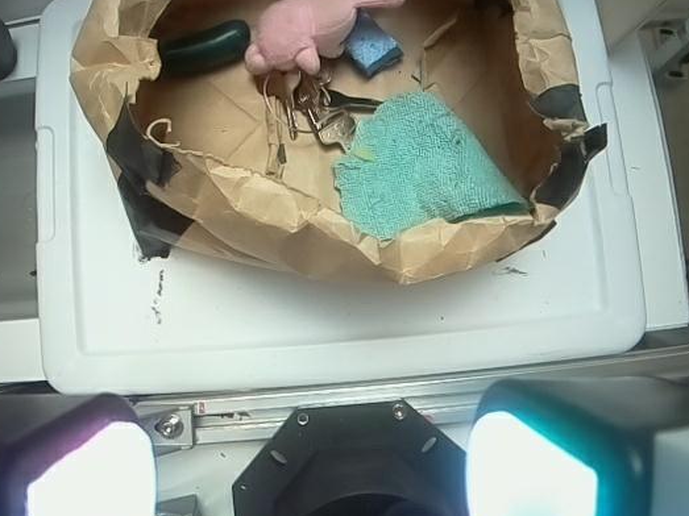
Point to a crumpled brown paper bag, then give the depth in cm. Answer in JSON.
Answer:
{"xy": [279, 213], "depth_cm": 19.0}

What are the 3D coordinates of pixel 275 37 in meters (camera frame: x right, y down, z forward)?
(-0.042, -0.137, 0.264)

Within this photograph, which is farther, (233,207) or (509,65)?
(509,65)

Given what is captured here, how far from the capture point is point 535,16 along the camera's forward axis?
0.206m

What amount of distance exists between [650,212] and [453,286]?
152 millimetres

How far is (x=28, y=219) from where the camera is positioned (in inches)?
11.09

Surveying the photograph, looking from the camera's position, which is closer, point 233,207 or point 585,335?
point 233,207

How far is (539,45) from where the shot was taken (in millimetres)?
205

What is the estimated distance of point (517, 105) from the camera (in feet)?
0.986

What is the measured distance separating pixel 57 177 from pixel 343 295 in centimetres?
21.6

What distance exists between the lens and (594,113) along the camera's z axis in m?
0.310

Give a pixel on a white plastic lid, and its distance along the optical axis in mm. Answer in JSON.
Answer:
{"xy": [294, 325], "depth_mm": 286}

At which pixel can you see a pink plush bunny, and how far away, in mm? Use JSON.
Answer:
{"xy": [312, 25], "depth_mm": 262}

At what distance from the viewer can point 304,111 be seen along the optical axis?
0.300 metres

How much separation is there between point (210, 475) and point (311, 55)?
0.276 m

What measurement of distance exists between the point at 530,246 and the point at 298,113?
18.3 cm

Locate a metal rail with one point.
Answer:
[424,406]

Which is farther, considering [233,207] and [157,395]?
[157,395]

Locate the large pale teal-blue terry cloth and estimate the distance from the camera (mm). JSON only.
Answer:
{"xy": [424, 162], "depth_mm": 291}

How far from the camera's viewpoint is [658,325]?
30.6 centimetres

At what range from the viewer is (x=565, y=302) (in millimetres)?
304

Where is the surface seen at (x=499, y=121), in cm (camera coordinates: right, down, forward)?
(10.6, -9.3, 30.4)
